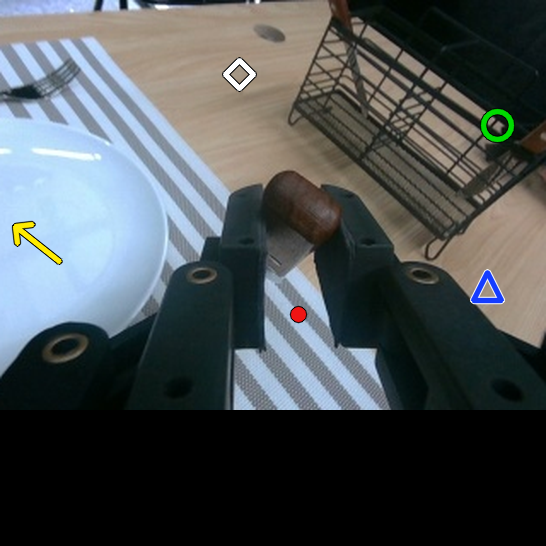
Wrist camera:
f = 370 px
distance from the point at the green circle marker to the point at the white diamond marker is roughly 0.424 meters
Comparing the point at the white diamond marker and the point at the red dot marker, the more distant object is the point at the white diamond marker.
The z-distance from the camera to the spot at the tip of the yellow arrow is 0.238 meters.
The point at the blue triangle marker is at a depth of 0.353 meters.
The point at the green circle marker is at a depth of 0.598 meters.
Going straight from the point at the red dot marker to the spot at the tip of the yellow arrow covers 0.203 meters.
